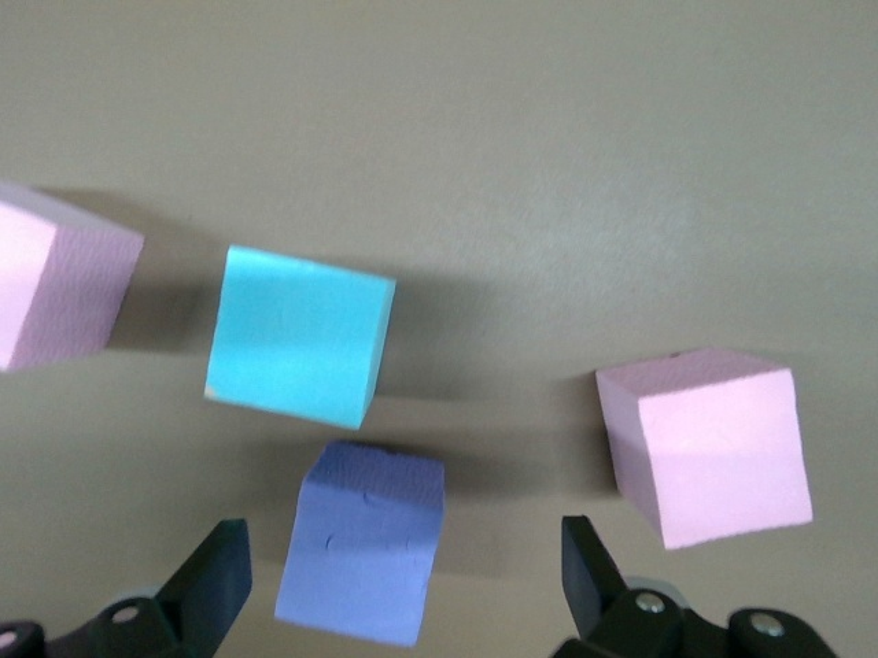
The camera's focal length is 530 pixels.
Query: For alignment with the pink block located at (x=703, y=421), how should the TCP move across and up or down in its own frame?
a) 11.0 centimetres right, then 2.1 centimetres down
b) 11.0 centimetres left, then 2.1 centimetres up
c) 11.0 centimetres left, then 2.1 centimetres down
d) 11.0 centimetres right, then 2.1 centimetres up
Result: d
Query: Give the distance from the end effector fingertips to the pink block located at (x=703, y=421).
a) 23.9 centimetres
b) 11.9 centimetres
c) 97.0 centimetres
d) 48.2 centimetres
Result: b
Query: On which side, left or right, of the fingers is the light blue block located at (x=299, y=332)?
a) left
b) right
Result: a
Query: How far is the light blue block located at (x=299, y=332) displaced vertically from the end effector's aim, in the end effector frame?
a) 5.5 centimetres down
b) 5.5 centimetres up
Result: b
